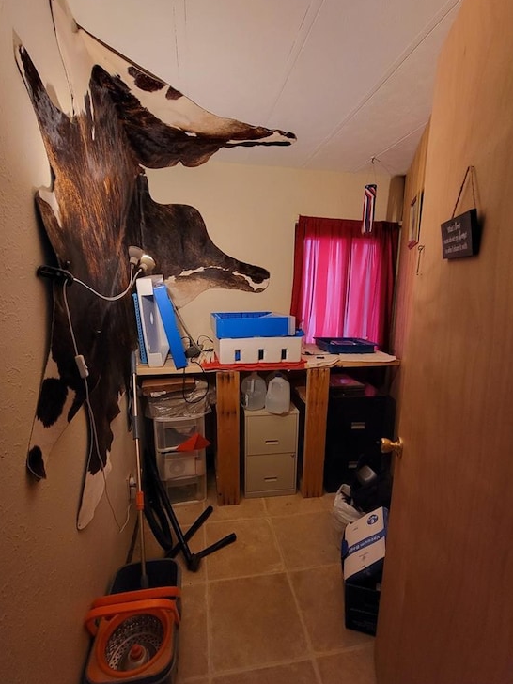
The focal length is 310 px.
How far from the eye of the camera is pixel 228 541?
5.59 ft

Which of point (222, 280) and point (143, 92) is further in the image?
point (222, 280)

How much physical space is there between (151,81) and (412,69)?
1.08m

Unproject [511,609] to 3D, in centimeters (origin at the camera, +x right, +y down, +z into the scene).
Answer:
(38, 40, 45)

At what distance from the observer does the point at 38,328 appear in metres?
0.77

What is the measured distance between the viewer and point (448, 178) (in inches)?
29.2

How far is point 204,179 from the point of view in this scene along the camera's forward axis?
7.50 ft

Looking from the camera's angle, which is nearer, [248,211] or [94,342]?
[94,342]

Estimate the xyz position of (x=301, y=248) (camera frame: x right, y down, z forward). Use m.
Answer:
(0.34, -0.71, 2.44)

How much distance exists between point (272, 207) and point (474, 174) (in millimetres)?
1931

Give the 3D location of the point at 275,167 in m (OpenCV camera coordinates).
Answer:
(0.14, -1.28, 2.37)

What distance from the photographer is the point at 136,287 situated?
1.87 m

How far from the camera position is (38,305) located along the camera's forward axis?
0.77m

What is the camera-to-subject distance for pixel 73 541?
0.92m

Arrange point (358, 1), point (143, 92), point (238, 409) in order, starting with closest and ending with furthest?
point (358, 1) → point (143, 92) → point (238, 409)

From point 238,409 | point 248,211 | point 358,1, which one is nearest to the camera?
point 358,1

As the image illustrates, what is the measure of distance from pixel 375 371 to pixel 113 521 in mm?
2196

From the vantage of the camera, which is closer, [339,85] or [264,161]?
[339,85]

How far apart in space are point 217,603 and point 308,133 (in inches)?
99.6

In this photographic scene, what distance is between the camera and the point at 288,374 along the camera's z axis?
8.10 ft

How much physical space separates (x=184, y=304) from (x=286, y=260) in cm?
87

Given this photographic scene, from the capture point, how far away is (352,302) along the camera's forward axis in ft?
8.47

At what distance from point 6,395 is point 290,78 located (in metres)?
1.64
